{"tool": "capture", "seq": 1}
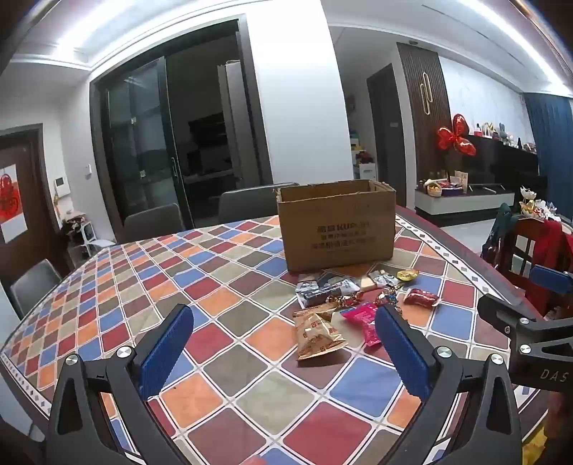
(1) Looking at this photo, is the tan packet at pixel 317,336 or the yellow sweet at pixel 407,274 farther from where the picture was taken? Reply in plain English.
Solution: Looking at the tan packet at pixel 317,336 and the yellow sweet at pixel 407,274, the one further back is the yellow sweet.
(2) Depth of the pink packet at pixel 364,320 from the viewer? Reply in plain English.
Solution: The camera sees the pink packet at pixel 364,320 at a depth of 10.7 in.
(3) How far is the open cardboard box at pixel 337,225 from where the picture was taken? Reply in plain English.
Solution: Looking through the camera, the open cardboard box at pixel 337,225 is about 15.9 in away.
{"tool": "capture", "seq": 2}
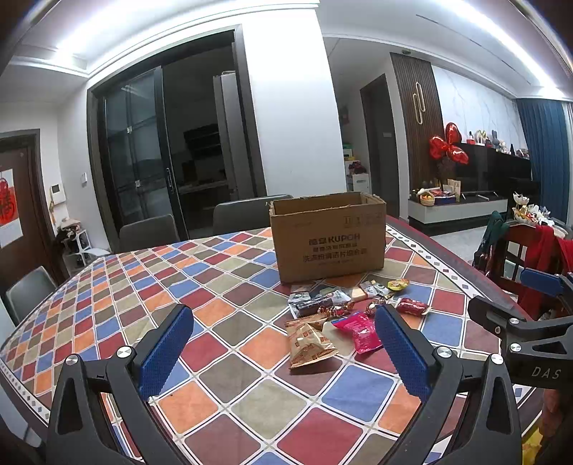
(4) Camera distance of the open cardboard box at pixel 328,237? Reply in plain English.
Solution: The camera is separated from the open cardboard box at pixel 328,237 by 16.5 in.
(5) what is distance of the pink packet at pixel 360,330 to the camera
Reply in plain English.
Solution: The estimated depth of the pink packet at pixel 360,330 from the camera is 10.9 in.
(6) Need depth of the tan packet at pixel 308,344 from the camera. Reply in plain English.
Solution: The tan packet at pixel 308,344 appears at a camera distance of 10.5 in.
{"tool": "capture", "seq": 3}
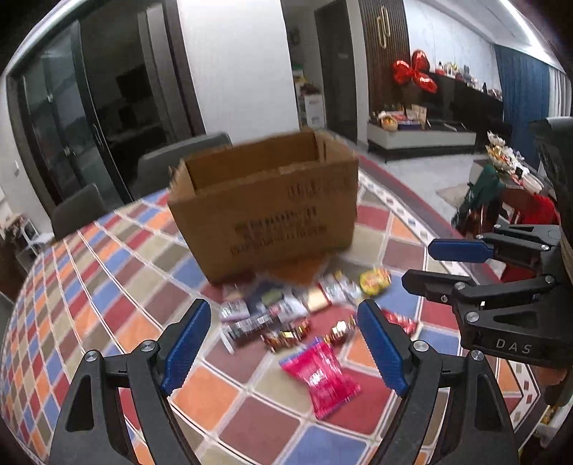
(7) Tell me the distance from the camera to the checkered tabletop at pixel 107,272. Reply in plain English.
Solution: Looking through the camera, the checkered tabletop at pixel 107,272 is about 14.8 in away.
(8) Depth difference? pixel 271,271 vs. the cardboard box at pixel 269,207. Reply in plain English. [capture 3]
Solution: Behind the cardboard box at pixel 269,207, at a greater camera distance, sits pixel 271,271, by 2.9 in.
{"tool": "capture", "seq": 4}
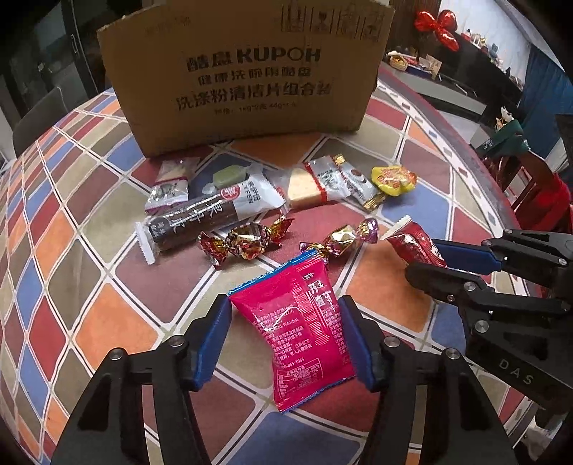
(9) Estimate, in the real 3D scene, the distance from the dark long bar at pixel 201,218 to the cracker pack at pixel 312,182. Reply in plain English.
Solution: The 3D distance between the dark long bar at pixel 201,218 and the cracker pack at pixel 312,182 comes to 3.4 in.
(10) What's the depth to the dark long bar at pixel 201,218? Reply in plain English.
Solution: The dark long bar at pixel 201,218 sits 5.5 in from the camera.
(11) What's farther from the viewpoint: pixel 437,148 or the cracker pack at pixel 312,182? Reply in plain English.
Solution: Seen from the camera, of pixel 437,148 and the cracker pack at pixel 312,182 the further one is pixel 437,148.
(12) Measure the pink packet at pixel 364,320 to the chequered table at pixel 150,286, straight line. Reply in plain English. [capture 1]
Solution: distance from the pink packet at pixel 364,320 to the chequered table at pixel 150,286 is roughly 19.4 in
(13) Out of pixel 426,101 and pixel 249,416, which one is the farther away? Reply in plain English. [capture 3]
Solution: Checking pixel 426,101 against pixel 249,416, the farther from the camera turns out to be pixel 426,101.
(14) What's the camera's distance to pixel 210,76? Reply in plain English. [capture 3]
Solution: From where the picture was taken, pixel 210,76 is about 37.3 in away.
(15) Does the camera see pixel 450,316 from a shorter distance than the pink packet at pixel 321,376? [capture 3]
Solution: No
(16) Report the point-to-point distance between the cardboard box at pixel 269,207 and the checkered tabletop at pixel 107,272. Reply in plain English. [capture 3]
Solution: Straight-line distance, the cardboard box at pixel 269,207 to the checkered tabletop at pixel 107,272: 16.2 in.
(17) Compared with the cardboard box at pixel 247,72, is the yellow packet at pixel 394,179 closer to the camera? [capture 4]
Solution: No
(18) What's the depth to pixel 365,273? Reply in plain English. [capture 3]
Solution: The camera's distance to pixel 365,273 comes out to 11.8 in.
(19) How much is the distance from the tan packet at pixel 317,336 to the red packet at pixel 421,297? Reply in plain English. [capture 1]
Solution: distance from the tan packet at pixel 317,336 to the red packet at pixel 421,297 is roughly 7.1 in
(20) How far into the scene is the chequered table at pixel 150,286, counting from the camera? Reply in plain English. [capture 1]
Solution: From where the picture was taken, the chequered table at pixel 150,286 is about 18.9 in away.
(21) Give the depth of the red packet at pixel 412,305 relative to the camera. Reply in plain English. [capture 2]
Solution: The distance from the camera to the red packet at pixel 412,305 is 12.0 in.
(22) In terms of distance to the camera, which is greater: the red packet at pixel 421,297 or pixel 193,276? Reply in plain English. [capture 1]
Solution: Of the red packet at pixel 421,297 and pixel 193,276, the one with the larger depth is pixel 193,276.
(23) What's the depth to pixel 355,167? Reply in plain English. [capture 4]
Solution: Looking through the camera, pixel 355,167 is about 6.9 in away.
